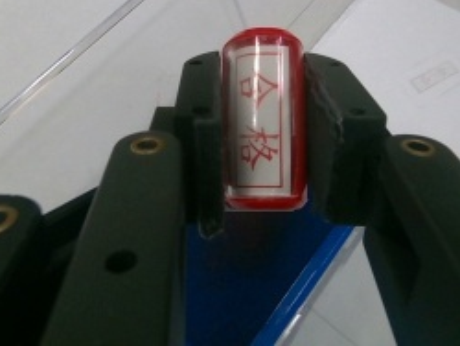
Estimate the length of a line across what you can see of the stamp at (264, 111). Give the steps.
True size: about 4.8 cm
Edge pixels: (264, 28), (264, 210)
Size in the image = 210 - 28 = 182 px
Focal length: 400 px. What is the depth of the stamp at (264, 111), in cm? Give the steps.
Depth = focal length * true size / size in the image = 400 * 4.8 / 182 = 10.5 cm
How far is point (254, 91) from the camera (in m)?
0.10
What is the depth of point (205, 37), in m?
0.26
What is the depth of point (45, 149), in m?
0.23
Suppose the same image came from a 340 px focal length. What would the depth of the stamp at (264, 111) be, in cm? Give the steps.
Depth = focal length * true size / size in the image = 340 * 4.8 / 182 = 9.0 cm
